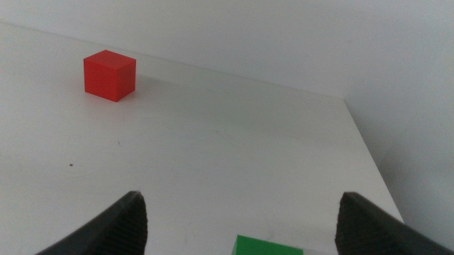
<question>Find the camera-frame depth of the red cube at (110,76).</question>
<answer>0.442 meters</answer>
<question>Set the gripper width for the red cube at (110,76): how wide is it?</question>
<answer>0.071 meters</answer>
